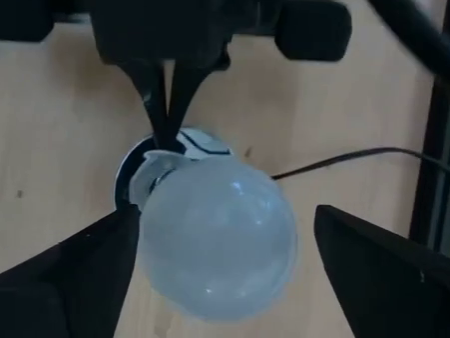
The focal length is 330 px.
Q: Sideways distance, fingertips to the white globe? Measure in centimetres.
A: left 0.2cm
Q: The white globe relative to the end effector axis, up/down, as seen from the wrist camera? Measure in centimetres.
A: down 1.1cm
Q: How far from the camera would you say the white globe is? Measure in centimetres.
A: 11.4cm
